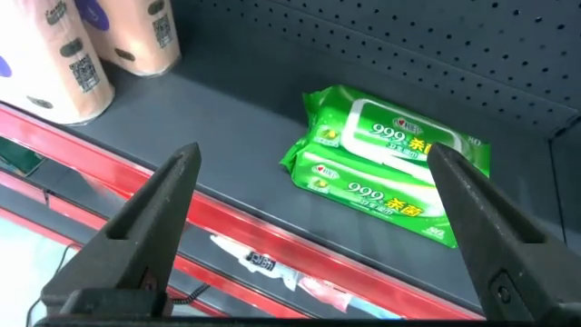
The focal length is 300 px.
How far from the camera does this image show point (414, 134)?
0.965 ft

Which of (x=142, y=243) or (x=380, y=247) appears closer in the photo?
(x=142, y=243)

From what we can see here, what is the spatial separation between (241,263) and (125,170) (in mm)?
416

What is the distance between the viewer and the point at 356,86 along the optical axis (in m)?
0.444

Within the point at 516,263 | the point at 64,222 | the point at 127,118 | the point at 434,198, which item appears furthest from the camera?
the point at 64,222

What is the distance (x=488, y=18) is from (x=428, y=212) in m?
0.269

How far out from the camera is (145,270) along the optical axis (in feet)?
0.256

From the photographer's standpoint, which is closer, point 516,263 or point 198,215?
point 516,263

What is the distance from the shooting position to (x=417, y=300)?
284 millimetres

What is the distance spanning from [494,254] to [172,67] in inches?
16.62

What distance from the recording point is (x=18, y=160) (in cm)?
69.8

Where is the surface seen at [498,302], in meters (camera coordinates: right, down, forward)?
(0.057, 0.038, 0.080)

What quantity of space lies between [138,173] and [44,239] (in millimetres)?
1135

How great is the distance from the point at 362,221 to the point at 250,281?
0.443 meters

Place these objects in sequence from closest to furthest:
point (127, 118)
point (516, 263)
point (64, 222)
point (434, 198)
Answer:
point (516, 263)
point (434, 198)
point (127, 118)
point (64, 222)

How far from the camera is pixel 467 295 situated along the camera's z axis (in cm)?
28.3

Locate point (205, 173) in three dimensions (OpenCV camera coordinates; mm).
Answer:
(-90, 11, 324)

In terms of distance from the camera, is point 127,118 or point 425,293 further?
point 127,118

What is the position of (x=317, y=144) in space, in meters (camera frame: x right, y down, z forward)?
(0.027, -0.018, 0.279)

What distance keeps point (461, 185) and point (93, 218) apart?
0.813 m

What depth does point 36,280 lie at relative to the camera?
1.062m

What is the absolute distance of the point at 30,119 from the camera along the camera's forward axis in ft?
1.138

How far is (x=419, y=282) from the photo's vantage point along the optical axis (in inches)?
11.23
